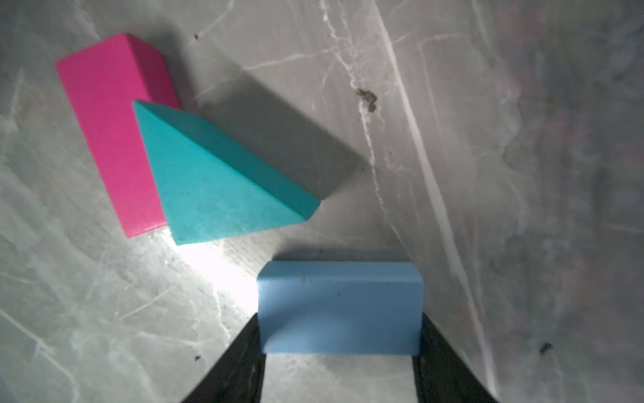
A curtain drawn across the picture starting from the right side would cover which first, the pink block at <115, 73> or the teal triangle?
The teal triangle
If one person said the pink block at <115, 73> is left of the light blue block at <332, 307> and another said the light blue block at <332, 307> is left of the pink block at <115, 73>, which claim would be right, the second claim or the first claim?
The first claim
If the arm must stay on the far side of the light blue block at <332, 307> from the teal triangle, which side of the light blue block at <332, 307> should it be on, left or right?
Right
